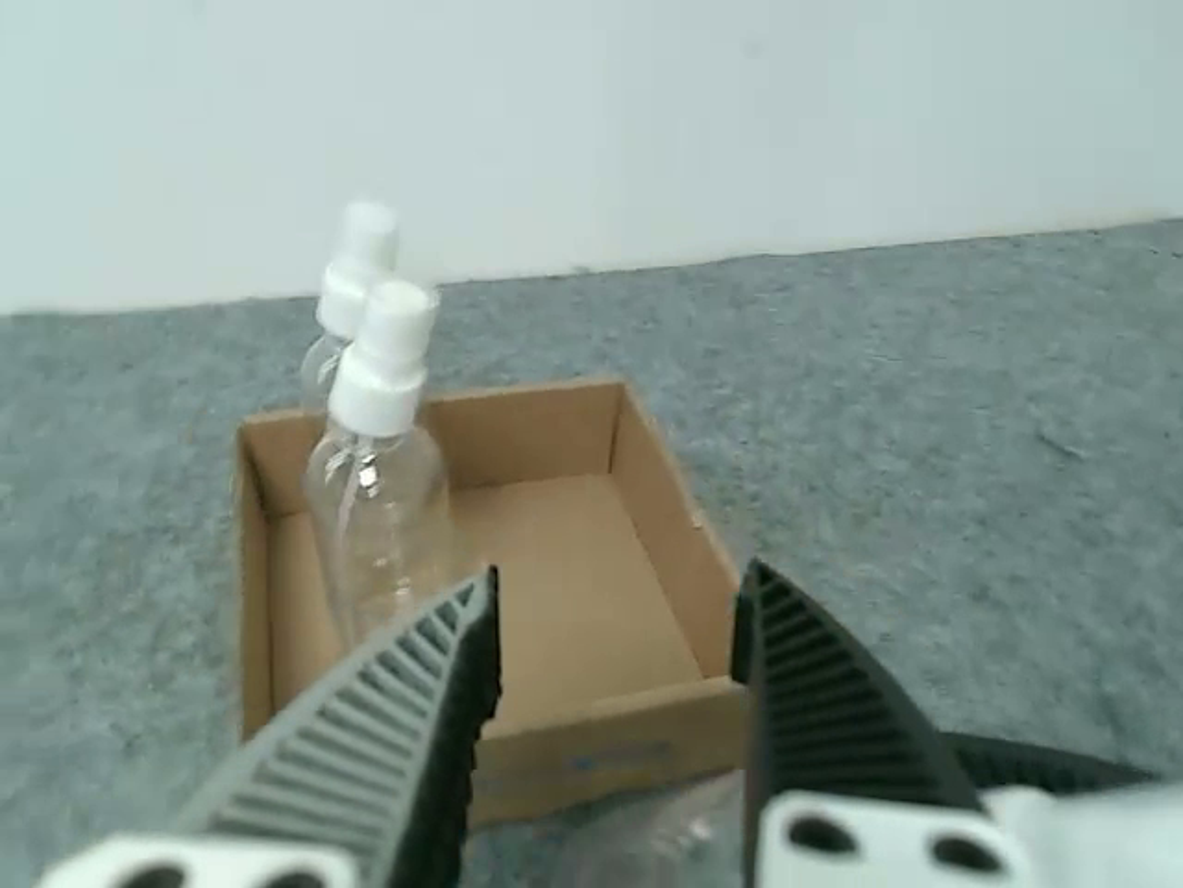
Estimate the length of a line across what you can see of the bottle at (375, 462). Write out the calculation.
Real size ≈ 3.7 cm
Endpoints: (308, 469), (440, 457)
Size in pixels = √((440 - 308)² + (469 - 457)²) = 133 px
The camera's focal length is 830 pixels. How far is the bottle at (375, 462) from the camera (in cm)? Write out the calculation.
Depth = focal length · real size / size in pixels = 830 · 3.7 / 133 = 23.1 cm
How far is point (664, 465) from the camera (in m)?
0.31
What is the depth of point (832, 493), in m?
0.36
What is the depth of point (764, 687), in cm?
10.0
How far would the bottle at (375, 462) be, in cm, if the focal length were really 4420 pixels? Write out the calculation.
Depth = focal length · real size / size in pixels = 4420 · 3.7 / 133 = 123.0 cm
